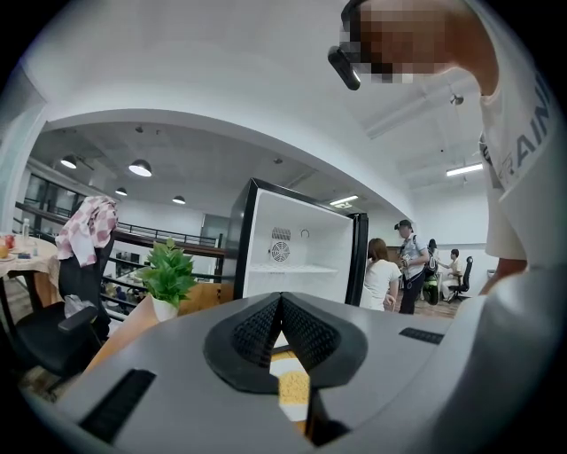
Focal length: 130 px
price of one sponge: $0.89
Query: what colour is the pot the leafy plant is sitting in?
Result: it's white
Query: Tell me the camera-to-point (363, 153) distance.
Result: roughly 1.95 meters
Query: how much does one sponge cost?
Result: $0.89
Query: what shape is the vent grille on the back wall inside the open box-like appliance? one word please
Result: round
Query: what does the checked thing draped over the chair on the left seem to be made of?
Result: it looks like it's made of fabric.
